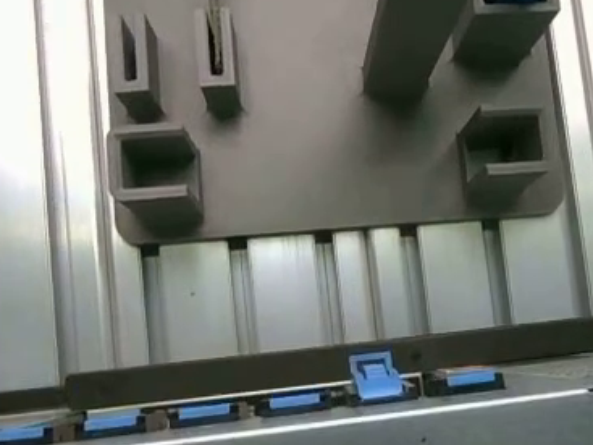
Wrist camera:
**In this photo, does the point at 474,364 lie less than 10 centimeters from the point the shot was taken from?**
no

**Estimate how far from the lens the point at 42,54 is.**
32.1 centimeters

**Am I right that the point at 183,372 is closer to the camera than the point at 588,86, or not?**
yes

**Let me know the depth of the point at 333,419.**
12.1 centimeters

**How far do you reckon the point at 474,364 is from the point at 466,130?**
10.5 centimeters

